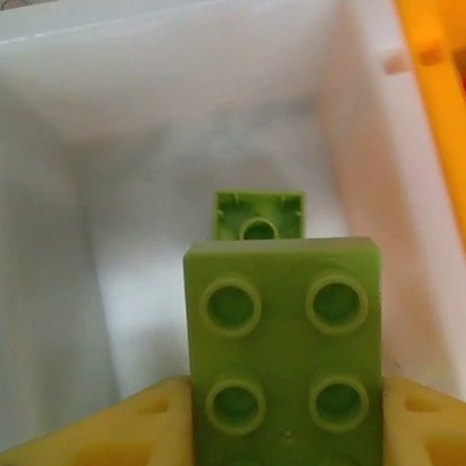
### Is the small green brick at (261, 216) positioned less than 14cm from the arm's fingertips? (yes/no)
yes

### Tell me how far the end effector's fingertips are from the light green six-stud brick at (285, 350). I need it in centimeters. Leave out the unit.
1.7

